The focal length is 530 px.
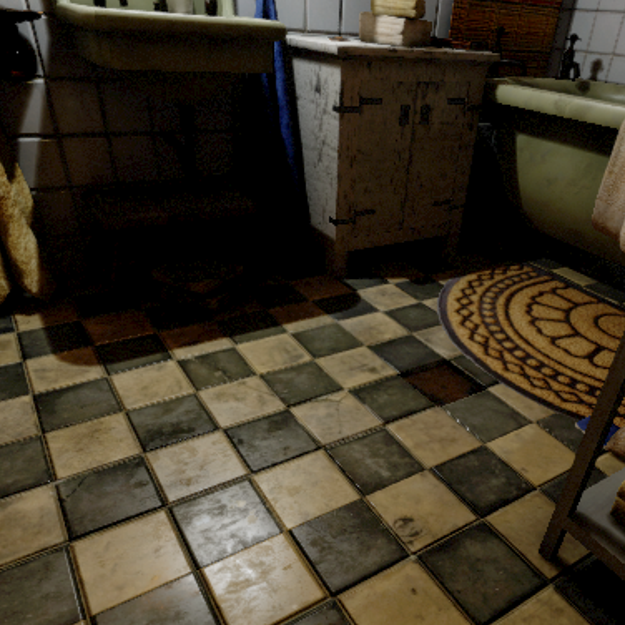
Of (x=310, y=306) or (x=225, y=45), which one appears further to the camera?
(x=310, y=306)

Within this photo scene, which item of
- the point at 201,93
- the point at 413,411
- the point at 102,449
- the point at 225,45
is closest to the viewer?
the point at 102,449

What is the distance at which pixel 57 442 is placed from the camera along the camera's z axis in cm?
146

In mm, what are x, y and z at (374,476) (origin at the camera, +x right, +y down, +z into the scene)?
(167, 434, 1334)

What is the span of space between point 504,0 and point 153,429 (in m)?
2.72

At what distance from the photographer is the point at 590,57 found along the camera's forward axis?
10.0 ft

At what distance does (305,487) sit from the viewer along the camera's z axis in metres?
1.30

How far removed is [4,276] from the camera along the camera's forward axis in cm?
206

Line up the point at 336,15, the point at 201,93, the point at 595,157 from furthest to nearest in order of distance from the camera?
the point at 336,15
the point at 595,157
the point at 201,93

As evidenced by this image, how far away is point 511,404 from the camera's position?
1617 millimetres

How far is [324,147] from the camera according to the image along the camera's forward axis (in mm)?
2318

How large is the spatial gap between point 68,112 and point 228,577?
6.03ft

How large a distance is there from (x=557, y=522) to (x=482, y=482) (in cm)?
28

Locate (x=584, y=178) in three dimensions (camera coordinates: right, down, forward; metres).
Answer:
(1.15, -0.55, 2.23)

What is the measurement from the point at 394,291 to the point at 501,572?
146cm

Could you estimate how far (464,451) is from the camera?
1.42 m

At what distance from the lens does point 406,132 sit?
2.36m

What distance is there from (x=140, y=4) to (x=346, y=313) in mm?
1303

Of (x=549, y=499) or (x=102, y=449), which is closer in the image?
(x=549, y=499)

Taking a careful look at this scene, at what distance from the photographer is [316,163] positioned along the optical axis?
7.89 feet

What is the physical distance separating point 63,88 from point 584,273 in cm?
237

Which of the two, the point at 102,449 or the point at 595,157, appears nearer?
the point at 102,449

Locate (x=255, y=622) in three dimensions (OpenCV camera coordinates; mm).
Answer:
(-111, 608, 977)
